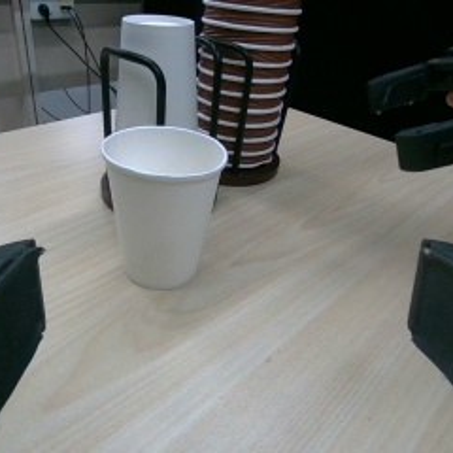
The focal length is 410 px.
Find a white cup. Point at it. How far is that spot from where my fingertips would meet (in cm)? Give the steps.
Where the fingertips would meet: pixel (229, 254), depth ≈ 11.4 cm
White cup: pixel (165, 159), depth ≈ 28.0 cm
Forward = object depth − fingertip depth = 28.0 − 11.4 = 16.6 cm
Right of the fingertips ≈ -3.0 cm
Down from the fingertips ≈ -5.4 cm
Straight-line distance = √(forward² + right² + down²) = √(16.6² + (-3.0)² + (-5.4)²) = 17.7 cm
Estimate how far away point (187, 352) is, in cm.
23.5
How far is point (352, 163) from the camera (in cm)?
47.3
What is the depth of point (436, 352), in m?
0.08
